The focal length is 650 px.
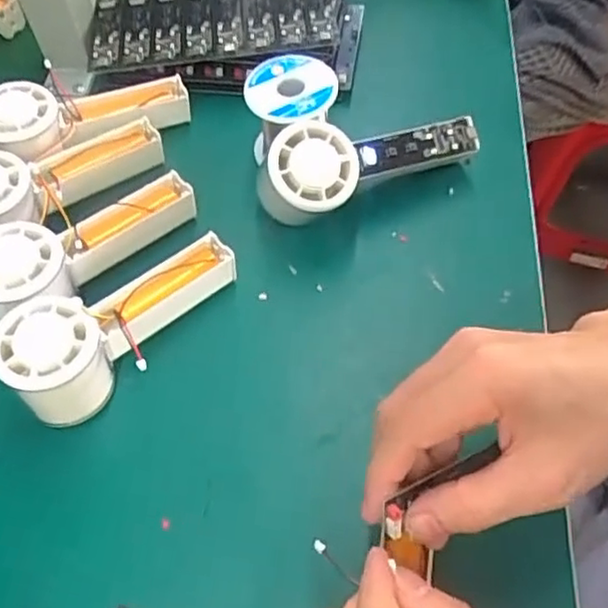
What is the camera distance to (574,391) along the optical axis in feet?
0.891

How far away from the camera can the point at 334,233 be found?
44.6 cm

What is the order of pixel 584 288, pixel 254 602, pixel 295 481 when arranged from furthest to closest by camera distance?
1. pixel 584 288
2. pixel 295 481
3. pixel 254 602

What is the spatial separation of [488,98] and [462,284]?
321 mm

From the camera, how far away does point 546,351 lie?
0.282 metres

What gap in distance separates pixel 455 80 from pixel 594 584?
45.6 cm

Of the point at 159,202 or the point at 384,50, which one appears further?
the point at 384,50

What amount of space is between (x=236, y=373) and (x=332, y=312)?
2.89 inches

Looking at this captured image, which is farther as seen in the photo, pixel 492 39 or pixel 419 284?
pixel 492 39

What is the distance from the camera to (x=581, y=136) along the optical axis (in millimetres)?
945

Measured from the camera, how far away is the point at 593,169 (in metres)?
1.420

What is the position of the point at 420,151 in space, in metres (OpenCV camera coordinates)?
(0.079, -0.103, 0.436)

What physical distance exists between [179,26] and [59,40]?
0.100 meters

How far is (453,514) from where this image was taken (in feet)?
0.917

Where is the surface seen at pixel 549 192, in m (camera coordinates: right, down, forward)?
(0.408, -0.187, 1.086)

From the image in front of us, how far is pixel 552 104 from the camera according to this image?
816 mm

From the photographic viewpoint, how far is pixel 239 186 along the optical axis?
53.9cm

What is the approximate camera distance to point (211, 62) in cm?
50.4

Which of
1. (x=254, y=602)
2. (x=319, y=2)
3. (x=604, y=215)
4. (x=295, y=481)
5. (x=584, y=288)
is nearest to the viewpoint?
(x=254, y=602)

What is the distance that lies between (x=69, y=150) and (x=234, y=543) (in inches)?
11.24

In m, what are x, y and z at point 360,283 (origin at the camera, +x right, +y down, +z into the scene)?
(0.037, -0.014, 0.427)

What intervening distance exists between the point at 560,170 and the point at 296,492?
0.841 metres

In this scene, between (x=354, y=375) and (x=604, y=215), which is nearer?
(x=354, y=375)
